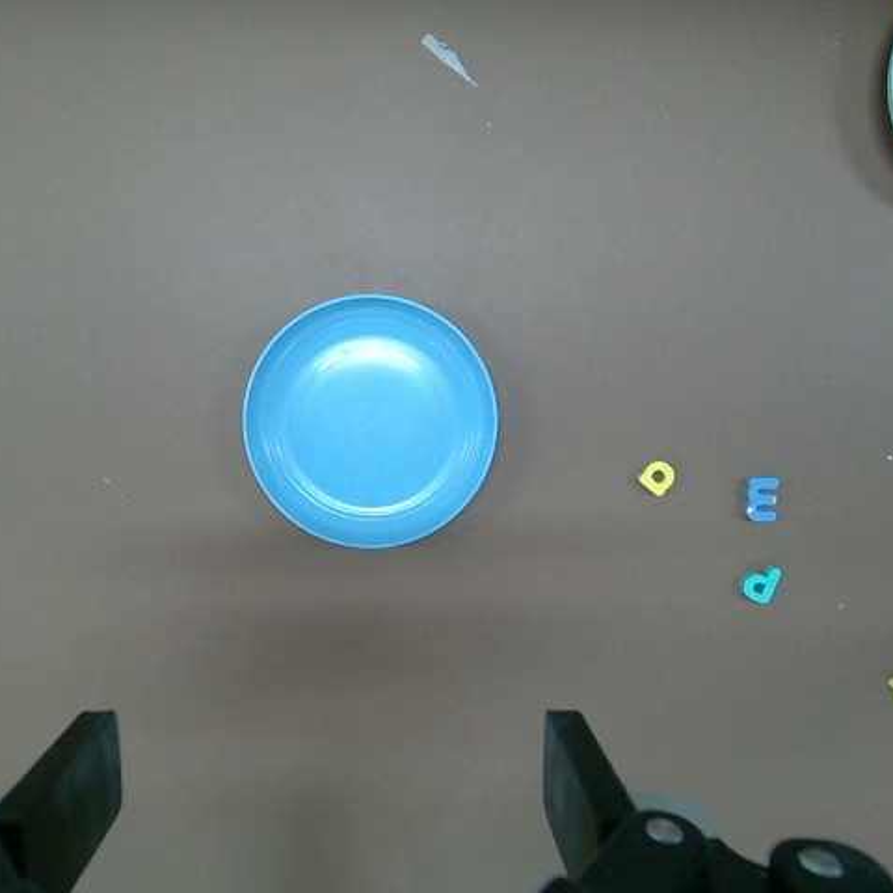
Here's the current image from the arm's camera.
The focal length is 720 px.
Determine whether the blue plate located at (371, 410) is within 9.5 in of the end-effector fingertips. No.
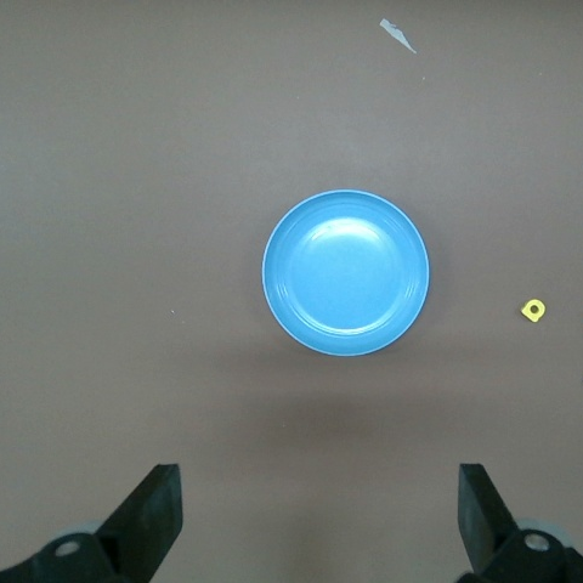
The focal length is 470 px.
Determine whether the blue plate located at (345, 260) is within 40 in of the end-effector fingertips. Yes.
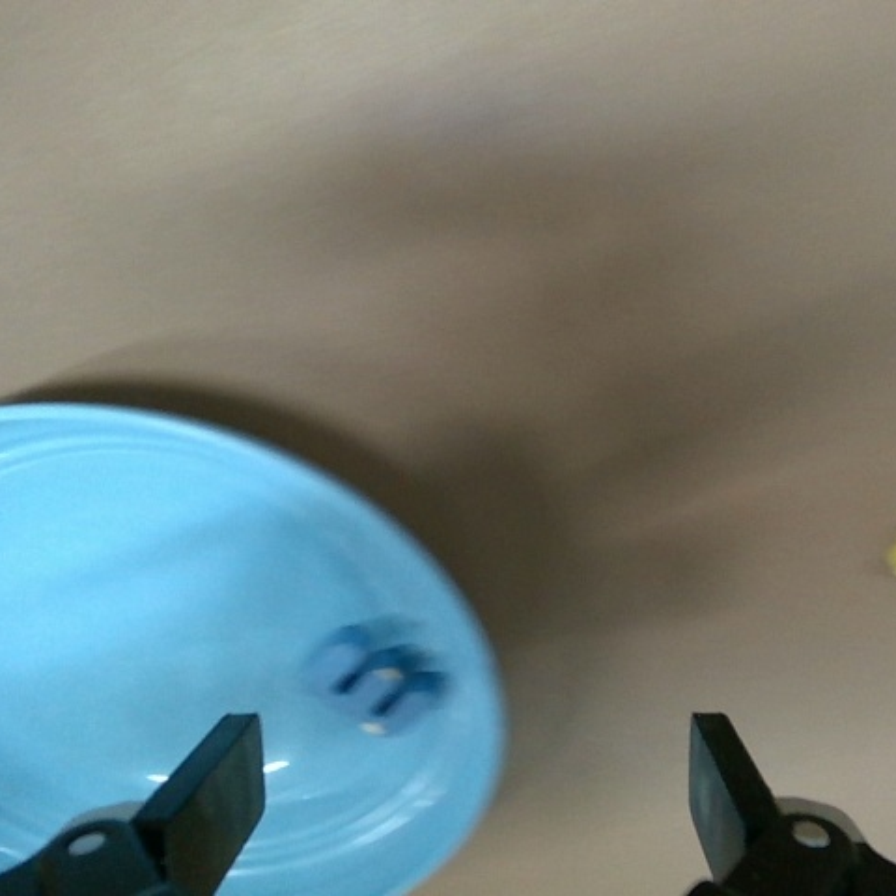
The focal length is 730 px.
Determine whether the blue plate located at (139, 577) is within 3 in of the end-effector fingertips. No.
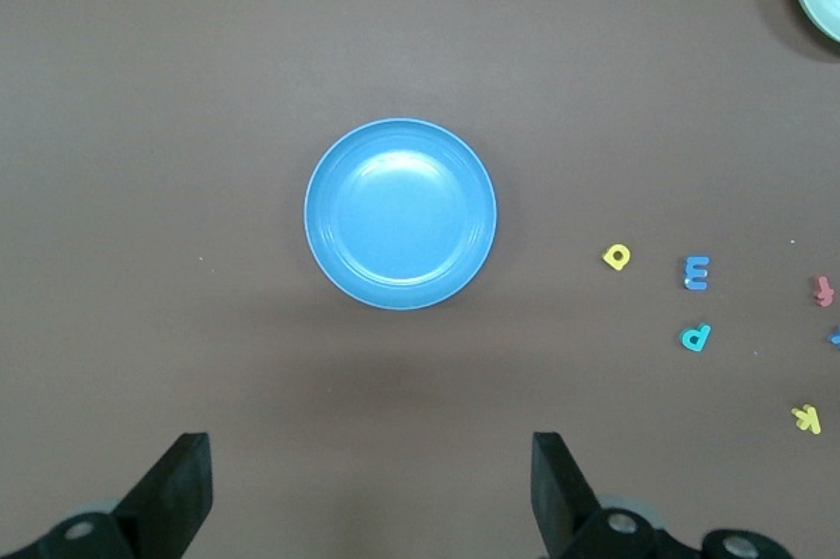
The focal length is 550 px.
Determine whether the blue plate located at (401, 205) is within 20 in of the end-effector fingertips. Yes.
